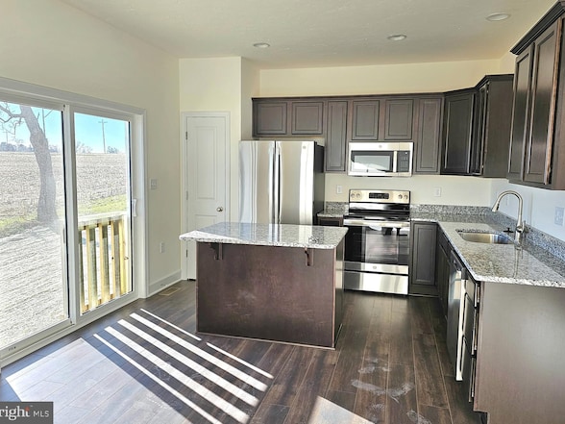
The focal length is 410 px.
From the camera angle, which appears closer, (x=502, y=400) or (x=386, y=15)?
(x=502, y=400)

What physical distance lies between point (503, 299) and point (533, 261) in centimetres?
52

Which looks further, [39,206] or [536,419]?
[39,206]

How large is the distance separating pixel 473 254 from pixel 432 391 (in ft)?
3.13

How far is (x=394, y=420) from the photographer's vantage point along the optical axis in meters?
2.37

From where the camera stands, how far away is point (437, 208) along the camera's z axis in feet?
16.9

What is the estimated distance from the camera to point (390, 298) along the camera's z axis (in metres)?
4.72

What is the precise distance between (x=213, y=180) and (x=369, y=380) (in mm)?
3206

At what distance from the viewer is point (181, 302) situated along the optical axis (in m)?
4.50

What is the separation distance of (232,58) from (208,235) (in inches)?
102

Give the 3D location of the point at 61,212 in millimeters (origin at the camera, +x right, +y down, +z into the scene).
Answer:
(-1909, 0, 3574)

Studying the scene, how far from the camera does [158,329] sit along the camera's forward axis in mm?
3753

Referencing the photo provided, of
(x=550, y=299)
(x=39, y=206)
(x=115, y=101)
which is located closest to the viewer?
(x=550, y=299)

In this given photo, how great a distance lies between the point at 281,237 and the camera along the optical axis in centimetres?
327

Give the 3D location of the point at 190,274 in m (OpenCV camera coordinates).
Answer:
(-1.21, 0.82, 5.39)

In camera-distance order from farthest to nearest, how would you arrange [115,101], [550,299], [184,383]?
[115,101], [184,383], [550,299]

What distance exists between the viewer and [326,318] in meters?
3.35

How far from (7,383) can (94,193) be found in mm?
1785

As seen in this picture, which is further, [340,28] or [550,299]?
[340,28]

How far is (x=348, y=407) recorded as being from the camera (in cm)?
251

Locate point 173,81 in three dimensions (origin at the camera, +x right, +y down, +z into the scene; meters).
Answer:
(-1.34, -1.61, 5.04)

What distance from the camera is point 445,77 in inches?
198

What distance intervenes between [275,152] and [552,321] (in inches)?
130
